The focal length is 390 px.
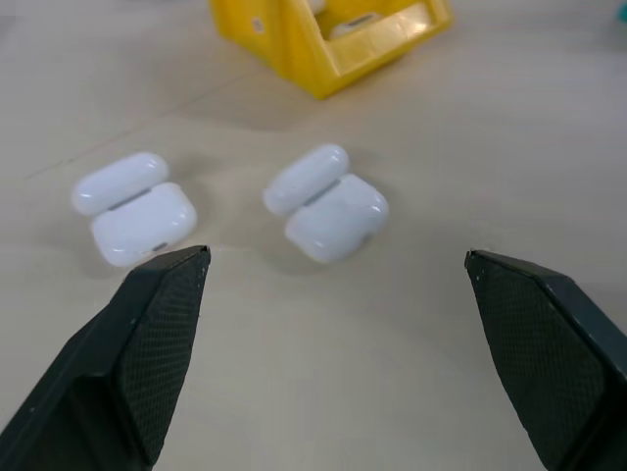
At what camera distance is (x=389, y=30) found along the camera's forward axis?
258mm

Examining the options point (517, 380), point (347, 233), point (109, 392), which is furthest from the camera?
point (347, 233)

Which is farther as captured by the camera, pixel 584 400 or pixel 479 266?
pixel 479 266

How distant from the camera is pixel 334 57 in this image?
0.24 m

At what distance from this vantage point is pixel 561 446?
6.5 cm

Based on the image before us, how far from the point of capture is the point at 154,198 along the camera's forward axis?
0.663 ft

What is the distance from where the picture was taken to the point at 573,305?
6.7 centimetres

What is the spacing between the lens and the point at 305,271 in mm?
182

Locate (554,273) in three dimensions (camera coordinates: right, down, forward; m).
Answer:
(0.049, 0.007, 0.077)

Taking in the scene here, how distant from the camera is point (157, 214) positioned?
0.20 m

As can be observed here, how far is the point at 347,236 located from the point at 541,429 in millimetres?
119

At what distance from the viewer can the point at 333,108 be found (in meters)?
0.27

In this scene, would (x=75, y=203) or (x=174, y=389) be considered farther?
(x=75, y=203)

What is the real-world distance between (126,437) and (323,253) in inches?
4.93

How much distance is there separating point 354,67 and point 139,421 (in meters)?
0.24

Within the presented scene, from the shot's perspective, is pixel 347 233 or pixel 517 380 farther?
pixel 347 233

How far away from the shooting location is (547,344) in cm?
6.9

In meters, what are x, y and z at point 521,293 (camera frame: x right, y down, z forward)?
(0.042, 0.012, 0.077)

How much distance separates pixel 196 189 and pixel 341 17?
203mm

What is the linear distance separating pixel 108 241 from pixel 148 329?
150 mm

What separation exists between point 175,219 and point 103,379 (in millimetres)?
153

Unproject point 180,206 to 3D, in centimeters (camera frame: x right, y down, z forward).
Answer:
(-7.0, -1.6, 20.4)

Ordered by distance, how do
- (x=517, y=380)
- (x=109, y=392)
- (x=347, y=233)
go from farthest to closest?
(x=347, y=233) > (x=517, y=380) > (x=109, y=392)
